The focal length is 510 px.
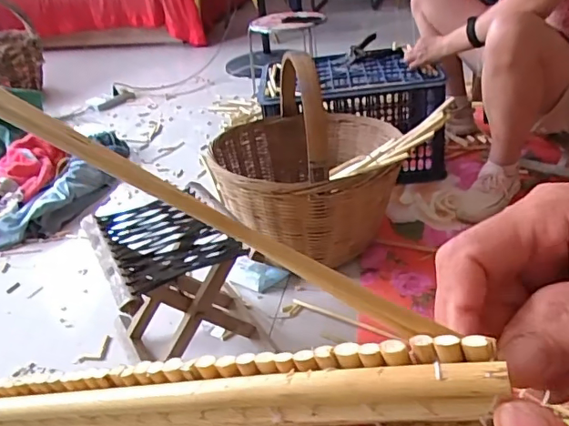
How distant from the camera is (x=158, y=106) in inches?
77.43

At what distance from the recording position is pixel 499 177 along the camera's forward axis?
123.0cm

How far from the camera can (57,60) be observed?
2398 millimetres

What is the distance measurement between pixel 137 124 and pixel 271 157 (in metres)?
0.825

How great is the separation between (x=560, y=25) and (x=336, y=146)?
1.827ft

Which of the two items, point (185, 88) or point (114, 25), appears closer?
point (185, 88)

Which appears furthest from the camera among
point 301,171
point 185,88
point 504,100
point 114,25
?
point 114,25

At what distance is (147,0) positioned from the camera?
2.540 m

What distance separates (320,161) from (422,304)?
1.122 ft

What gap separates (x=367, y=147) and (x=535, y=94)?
0.383m

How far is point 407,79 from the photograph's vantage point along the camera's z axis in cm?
130.4

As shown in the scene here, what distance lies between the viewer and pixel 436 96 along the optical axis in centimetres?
130.7

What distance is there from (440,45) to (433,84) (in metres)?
0.096

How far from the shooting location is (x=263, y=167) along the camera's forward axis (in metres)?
1.272

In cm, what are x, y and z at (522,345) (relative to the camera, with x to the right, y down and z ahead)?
(8.0, 4.5, 17.3)

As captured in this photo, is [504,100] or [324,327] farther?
[504,100]

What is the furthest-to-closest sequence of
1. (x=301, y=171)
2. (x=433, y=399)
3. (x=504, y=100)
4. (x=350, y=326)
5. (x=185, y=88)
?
(x=185, y=88), (x=301, y=171), (x=504, y=100), (x=350, y=326), (x=433, y=399)

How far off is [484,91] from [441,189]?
320 millimetres

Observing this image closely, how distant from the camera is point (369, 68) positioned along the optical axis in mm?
1378

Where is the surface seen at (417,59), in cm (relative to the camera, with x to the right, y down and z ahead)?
(33.8, -39.0, 130.2)

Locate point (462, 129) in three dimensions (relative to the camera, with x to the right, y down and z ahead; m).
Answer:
(0.547, -0.257, 1.578)

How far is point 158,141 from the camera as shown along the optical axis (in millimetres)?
1685

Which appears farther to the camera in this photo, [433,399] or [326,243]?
[326,243]
